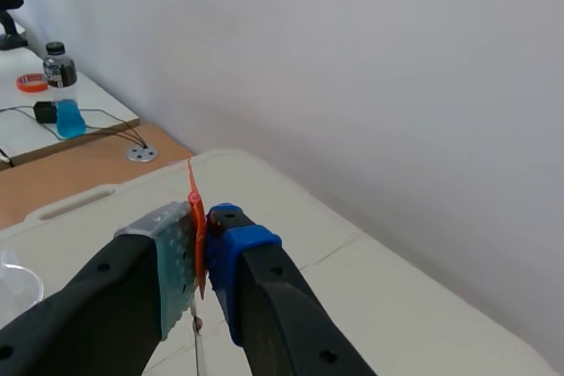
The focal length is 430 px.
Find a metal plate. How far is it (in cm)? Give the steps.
Location: (139, 154)
Opposite edges: (127, 155), (158, 152)
Apparent size = sqrt((158 - 127)**2 + (155 - 152)**2) = 31 px
Real size ~ 7.3 cm
Distance = focal length * real size / apparent size = 430 * 7.3 / 31 = 101.3 cm
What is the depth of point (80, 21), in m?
1.25
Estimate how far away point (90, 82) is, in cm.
129.7
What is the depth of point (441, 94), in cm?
55.5
